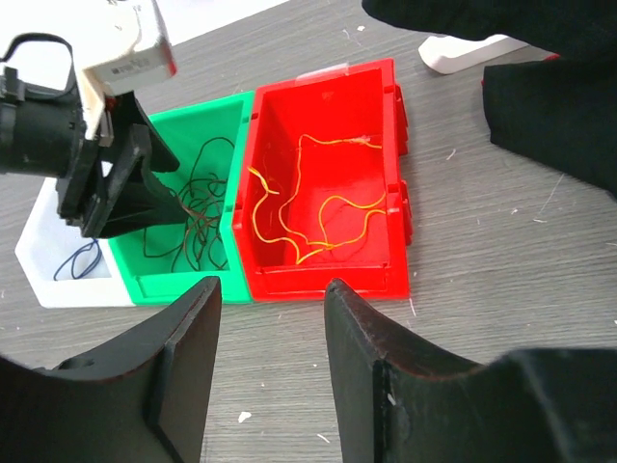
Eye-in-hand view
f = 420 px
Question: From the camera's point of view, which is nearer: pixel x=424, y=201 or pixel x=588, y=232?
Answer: pixel x=588, y=232

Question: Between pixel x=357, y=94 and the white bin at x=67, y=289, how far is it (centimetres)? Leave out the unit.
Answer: 32.7

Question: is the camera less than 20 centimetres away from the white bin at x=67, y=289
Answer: No.

